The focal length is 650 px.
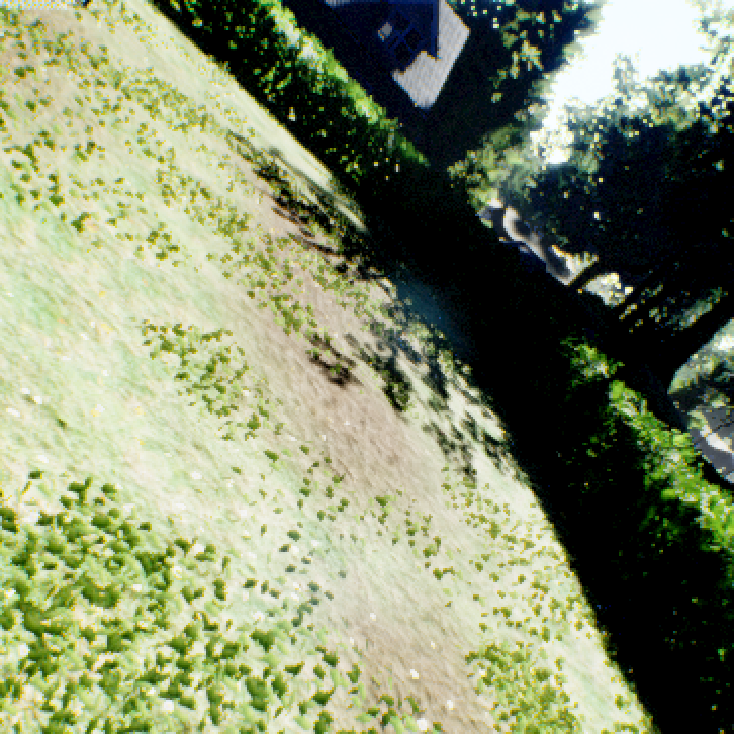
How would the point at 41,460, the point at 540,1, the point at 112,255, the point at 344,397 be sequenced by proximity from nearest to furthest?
the point at 41,460
the point at 112,255
the point at 344,397
the point at 540,1

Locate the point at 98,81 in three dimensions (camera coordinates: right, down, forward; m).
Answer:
(-3.92, -4.10, 10.00)

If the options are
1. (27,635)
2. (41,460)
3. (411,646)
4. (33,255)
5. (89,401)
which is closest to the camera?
(27,635)

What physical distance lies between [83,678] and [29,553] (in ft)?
2.48

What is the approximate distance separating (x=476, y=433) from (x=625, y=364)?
62.9ft

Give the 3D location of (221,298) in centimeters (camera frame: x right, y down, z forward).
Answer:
(-170, -77, 770)

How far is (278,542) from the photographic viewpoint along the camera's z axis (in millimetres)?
4999

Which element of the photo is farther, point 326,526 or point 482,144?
point 482,144

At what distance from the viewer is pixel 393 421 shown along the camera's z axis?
8800 millimetres

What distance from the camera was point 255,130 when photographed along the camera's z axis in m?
17.1

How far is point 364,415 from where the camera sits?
26.9ft

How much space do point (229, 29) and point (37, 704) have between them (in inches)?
855

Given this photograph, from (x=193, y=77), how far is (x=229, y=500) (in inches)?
553

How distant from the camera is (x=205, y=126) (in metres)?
13.5

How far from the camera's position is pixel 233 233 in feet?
32.1

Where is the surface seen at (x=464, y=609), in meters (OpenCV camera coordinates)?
(0.97, 2.43, 6.20)

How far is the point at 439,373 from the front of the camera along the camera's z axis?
1279cm

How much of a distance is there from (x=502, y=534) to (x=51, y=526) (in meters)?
6.40

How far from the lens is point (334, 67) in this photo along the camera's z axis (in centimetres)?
2173

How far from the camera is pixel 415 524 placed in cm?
686

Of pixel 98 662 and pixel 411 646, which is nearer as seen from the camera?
pixel 98 662

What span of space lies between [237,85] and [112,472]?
17.9 m

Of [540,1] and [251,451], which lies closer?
[251,451]
